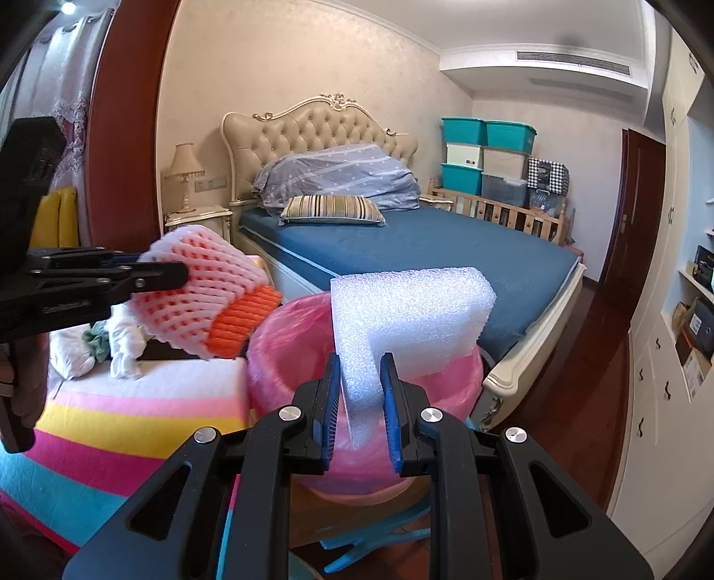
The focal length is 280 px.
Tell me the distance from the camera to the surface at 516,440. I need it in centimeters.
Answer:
6.2
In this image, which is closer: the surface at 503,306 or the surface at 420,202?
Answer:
surface at 503,306
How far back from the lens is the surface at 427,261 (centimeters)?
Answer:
97.7
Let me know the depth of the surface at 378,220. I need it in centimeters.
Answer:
141.6
